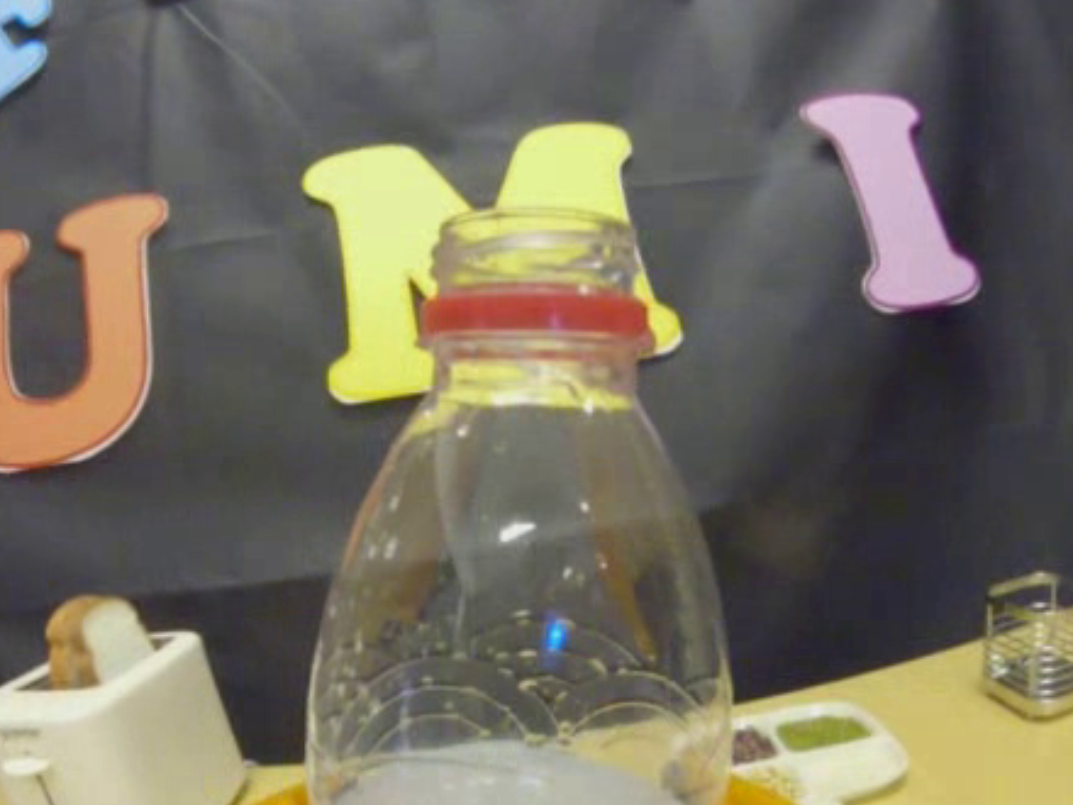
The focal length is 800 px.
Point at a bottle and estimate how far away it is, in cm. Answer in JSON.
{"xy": [515, 696], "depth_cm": 8.8}
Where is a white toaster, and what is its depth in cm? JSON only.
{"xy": [115, 757], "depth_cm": 43.2}
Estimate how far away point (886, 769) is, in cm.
46.1
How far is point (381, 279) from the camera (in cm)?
74.1
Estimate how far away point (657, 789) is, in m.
0.09
